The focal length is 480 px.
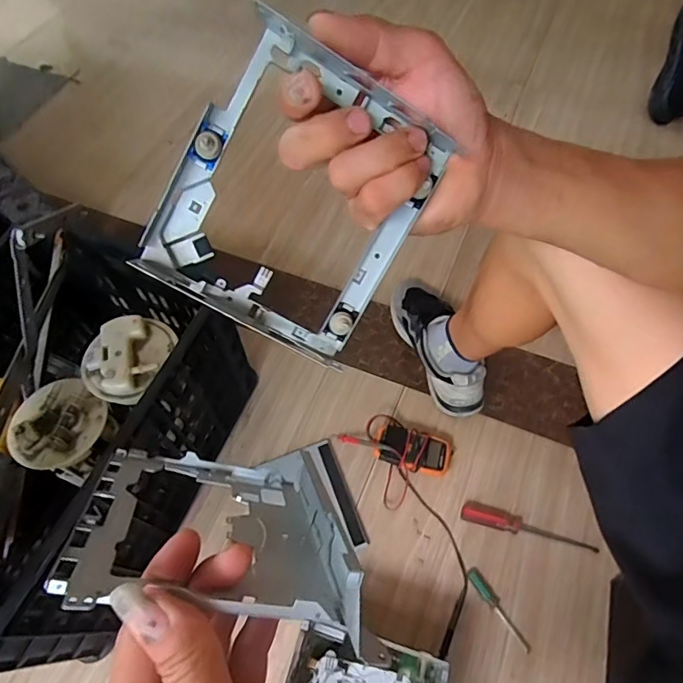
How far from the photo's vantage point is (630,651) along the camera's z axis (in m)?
0.44

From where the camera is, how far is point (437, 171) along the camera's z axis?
0.27 m

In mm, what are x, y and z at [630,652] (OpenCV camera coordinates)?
(263, 283, 439)

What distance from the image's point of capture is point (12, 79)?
4.127 feet

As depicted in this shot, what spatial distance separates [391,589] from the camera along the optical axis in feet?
2.21

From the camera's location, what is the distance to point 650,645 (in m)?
0.42

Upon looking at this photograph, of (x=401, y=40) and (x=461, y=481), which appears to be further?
(x=461, y=481)

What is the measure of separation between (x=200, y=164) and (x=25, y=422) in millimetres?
470

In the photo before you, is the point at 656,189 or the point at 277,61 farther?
the point at 656,189

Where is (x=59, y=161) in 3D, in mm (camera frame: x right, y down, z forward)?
(-619, -396, 1055)

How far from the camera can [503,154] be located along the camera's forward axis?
0.911ft

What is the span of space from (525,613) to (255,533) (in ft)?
1.82

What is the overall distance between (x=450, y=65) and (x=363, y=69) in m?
0.05

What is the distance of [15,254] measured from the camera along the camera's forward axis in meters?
0.49

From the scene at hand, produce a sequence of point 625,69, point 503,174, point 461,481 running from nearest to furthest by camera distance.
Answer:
point 503,174 < point 461,481 < point 625,69

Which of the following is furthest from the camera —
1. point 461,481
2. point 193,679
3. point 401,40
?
point 461,481

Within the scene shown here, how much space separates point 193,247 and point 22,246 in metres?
0.33

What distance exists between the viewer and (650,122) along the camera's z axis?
111.9 centimetres

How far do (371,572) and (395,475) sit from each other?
148mm

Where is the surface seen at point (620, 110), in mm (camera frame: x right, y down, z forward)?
(643, -530, 1126)

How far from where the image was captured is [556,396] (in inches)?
33.08

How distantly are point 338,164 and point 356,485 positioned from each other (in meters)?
0.59
